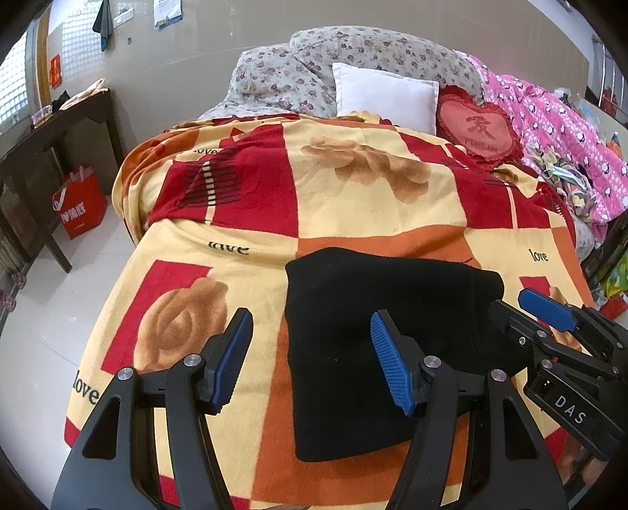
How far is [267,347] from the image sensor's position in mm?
205

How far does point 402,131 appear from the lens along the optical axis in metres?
0.471

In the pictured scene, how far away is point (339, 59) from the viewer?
0.688 metres

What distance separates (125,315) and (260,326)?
0.166m

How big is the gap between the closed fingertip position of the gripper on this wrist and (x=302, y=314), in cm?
3.8

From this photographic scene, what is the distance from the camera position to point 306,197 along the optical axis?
32.1 centimetres

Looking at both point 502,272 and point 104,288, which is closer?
point 502,272

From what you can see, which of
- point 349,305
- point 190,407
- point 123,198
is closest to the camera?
point 190,407

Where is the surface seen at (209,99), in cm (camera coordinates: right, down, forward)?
(-55.4, -86.1, 102.7)

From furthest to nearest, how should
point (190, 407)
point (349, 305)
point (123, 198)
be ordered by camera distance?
point (123, 198), point (349, 305), point (190, 407)

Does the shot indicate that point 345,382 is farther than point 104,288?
No

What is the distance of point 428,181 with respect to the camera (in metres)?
0.317

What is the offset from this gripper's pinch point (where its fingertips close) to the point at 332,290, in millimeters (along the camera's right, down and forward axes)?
(16, -11, 42)

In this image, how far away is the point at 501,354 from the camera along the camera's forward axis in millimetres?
138

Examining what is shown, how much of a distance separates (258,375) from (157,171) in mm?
450

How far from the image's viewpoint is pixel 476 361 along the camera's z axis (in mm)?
144

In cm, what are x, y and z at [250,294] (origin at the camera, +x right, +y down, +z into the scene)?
(-6.2, 3.8, 24.2)

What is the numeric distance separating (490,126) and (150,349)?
1154 millimetres

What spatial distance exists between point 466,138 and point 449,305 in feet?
2.811

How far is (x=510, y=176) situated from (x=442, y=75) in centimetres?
50.0

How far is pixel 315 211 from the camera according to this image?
1.038 ft

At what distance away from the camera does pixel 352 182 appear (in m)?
0.318

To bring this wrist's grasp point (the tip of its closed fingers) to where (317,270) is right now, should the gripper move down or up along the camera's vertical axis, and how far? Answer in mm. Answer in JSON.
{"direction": "up", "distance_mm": 24}

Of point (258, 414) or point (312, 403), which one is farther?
point (258, 414)

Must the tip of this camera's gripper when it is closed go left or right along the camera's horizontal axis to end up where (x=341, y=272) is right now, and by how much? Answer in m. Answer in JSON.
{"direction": "right", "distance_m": 0.023}

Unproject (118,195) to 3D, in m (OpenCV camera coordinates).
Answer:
(-0.424, -0.135, 0.394)

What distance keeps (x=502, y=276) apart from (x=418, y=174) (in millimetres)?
196
